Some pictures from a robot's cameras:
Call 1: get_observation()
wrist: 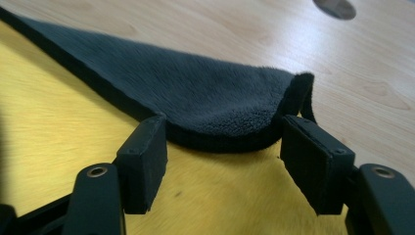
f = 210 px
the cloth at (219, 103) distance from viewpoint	13.8 cm
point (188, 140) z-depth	11.3 cm
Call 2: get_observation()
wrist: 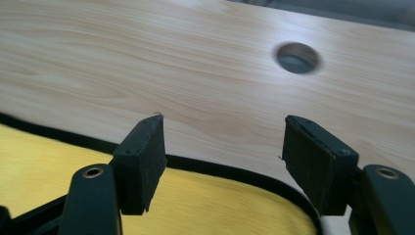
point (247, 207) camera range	14.6 cm
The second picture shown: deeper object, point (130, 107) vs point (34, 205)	Point (130, 107)
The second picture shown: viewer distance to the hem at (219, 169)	16.1 cm
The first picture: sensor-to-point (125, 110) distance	11.9 cm
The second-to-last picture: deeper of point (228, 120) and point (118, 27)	Point (118, 27)
